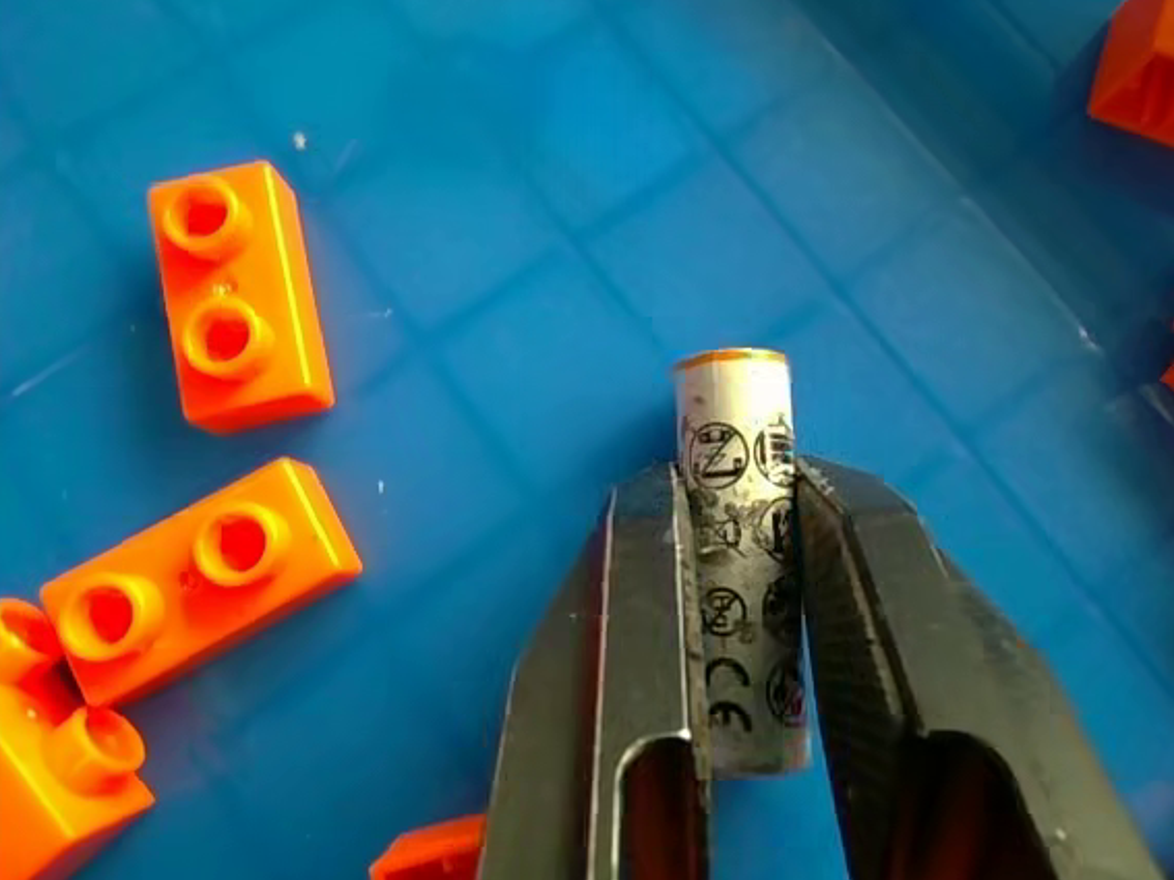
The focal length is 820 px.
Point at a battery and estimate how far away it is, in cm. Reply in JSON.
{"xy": [731, 406], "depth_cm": 9.1}
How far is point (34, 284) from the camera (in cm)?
10.7
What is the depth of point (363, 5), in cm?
11.8
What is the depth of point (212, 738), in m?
0.096
